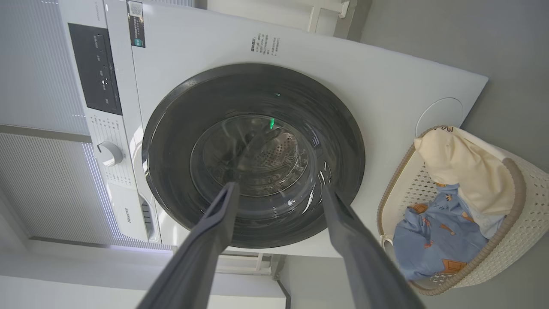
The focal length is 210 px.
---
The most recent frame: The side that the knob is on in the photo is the left.
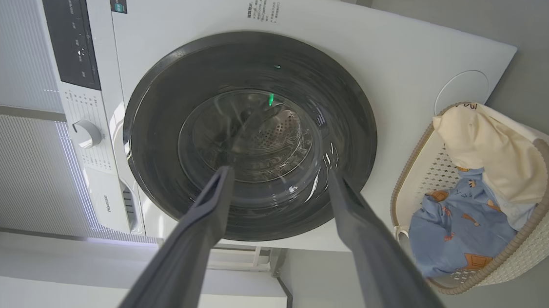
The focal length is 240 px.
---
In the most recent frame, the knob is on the left.
